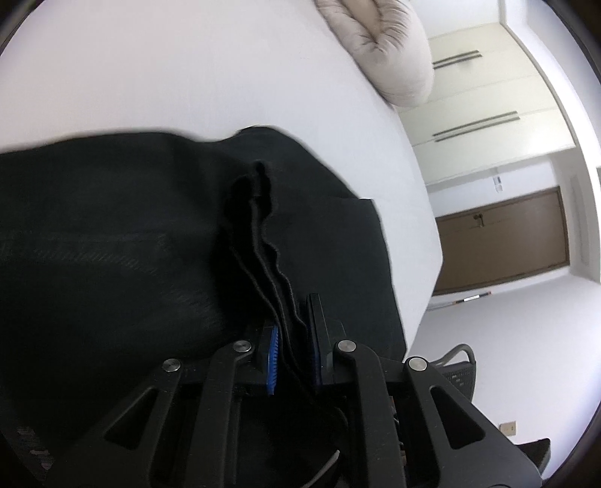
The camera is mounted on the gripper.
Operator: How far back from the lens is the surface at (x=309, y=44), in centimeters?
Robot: 42.7 cm.
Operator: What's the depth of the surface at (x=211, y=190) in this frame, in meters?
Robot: 0.131 m.
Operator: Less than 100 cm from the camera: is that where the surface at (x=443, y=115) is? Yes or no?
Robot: No.
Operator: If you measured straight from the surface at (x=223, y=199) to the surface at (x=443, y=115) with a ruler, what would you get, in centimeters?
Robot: 267.6 cm.
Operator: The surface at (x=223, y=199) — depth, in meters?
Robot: 0.135 m.
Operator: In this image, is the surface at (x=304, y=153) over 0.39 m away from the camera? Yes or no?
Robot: No.
